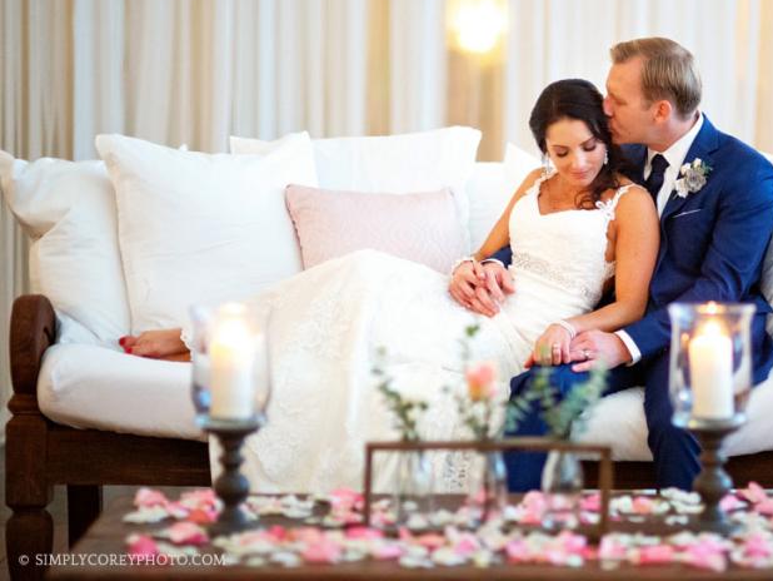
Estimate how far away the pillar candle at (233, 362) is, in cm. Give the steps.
Opposite edges: (233, 304), (232, 420)
Real size: about 20.7 cm
Size in the image = sqrt((233 - 232)^2 + (420 - 304)^2) = 116 px
Focal length: about 2370 px
Distance from the camera = focal length * real size / size in the image = 2370 * 20.7 / 116 = 422.9 cm
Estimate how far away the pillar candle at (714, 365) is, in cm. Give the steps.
Opposite edges: (708, 321), (713, 420)
Real size: about 17.9 cm
Size in the image = sqrt((713 - 708)^2 + (420 - 321)^2) = 99 px
Distance from the camera = focal length * real size / size in the image = 2370 * 17.9 / 99 = 428.5 cm
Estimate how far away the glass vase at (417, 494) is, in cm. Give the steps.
Opposite edges: (414, 450), (414, 529)
Real size: about 14.2 cm
Size in the image = 529 - 450 = 79 px
Distance from the camera = focal length * real size / size in the image = 2370 * 14.2 / 79 = 426.0 cm
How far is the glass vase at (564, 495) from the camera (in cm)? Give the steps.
Opposite edges: (560, 451), (560, 530)
Real size: about 13.9 cm
Size in the image = 530 - 451 = 79 px
Distance from the camera = focal length * real size / size in the image = 2370 * 13.9 / 79 = 417.0 cm
